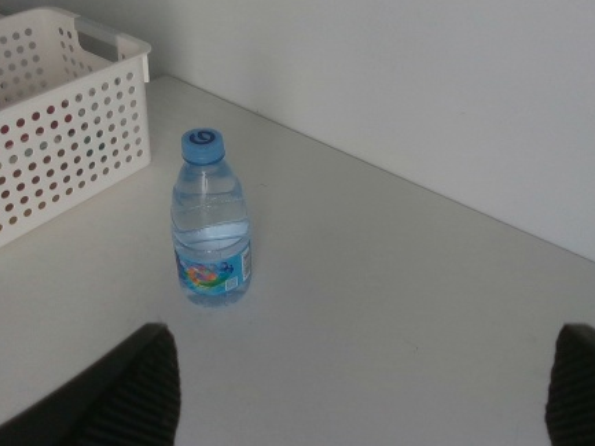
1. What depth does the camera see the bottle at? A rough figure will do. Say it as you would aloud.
four hundred ninety-six millimetres
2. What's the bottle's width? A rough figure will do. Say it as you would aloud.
sixty-two millimetres
